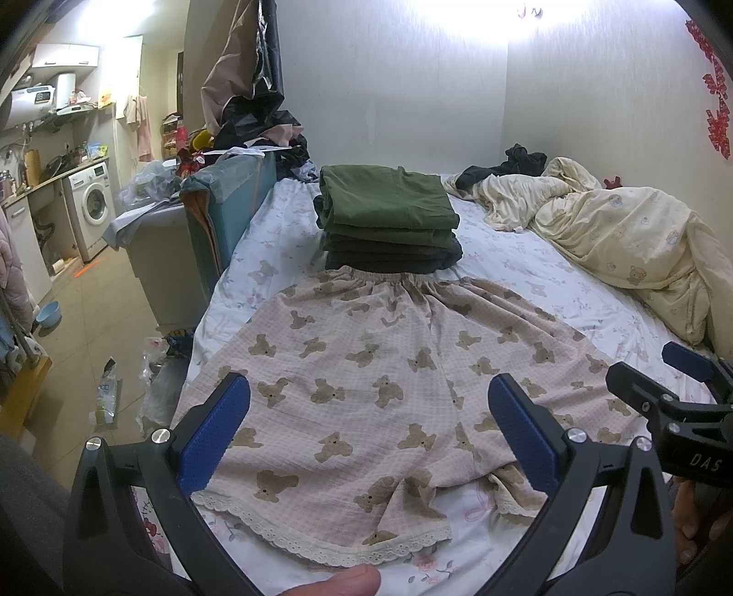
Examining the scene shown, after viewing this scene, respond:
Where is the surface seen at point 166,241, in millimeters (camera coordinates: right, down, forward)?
(-557, -148, 630)

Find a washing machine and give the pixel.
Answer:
(91, 206)

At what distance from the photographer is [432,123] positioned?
57.35 inches

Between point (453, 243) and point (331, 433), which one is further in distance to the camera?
point (453, 243)

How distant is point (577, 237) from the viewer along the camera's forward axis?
655 mm

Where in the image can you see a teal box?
(223, 202)

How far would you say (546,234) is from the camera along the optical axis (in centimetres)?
78.5

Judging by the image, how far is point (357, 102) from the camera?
4.367 feet

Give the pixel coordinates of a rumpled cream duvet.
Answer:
(633, 242)

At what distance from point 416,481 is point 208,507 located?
0.194 m

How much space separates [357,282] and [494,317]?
0.254 m

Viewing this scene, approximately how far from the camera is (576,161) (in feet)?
3.277

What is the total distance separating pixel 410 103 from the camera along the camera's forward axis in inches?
54.06

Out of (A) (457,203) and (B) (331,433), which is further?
(A) (457,203)

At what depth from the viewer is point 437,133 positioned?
149.7 centimetres

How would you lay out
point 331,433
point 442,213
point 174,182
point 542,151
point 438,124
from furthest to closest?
point 438,124 → point 542,151 → point 174,182 → point 442,213 → point 331,433

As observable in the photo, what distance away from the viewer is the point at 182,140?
2.896ft

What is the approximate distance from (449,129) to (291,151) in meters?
0.985

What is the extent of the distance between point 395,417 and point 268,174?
996 millimetres

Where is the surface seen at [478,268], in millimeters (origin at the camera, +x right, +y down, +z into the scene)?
(254, -60, 610)
